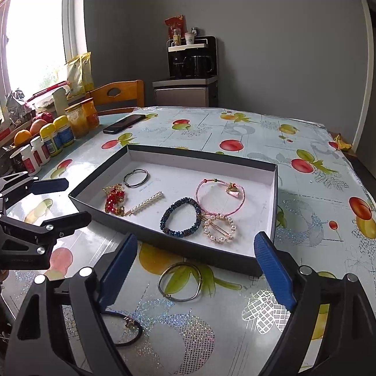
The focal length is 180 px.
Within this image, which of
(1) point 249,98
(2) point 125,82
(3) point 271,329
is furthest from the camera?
(1) point 249,98

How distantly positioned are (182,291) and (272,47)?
1496 mm

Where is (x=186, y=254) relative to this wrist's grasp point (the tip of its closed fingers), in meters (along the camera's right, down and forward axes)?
(-0.008, 0.035, 0.058)

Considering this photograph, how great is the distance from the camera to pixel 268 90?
112.9 cm

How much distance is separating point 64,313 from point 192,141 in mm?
423

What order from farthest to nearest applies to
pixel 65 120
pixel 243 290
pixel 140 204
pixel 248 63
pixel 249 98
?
pixel 249 98 > pixel 248 63 > pixel 65 120 > pixel 140 204 > pixel 243 290

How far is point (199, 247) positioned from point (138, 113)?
2.158 feet

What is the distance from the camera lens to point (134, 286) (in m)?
0.17

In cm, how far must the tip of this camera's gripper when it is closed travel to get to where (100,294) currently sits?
8.1

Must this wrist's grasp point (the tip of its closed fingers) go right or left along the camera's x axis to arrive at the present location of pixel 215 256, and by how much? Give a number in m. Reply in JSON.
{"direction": "right", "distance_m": 0.021}

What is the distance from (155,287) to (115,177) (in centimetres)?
23.4

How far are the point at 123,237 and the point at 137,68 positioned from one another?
5.214ft

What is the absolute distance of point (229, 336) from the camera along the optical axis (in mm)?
121

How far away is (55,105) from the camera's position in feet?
1.87

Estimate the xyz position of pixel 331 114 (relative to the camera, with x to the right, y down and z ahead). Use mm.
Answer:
(1163, -601, 998)

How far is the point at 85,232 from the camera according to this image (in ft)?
0.77

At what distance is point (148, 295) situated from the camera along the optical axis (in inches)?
6.41

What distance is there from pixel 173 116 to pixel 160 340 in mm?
616

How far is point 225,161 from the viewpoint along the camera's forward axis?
28.8cm

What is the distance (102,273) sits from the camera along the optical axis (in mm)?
71

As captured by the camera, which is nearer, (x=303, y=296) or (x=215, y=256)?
(x=303, y=296)

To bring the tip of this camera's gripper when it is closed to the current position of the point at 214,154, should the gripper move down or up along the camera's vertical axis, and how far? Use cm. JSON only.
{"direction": "up", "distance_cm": 9.4}

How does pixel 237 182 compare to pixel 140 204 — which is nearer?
pixel 140 204

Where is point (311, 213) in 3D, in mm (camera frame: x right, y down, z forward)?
(188, 38, 222)

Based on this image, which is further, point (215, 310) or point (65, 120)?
point (65, 120)

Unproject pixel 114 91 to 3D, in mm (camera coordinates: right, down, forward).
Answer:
(-410, -536, 821)

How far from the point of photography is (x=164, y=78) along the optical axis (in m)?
1.35
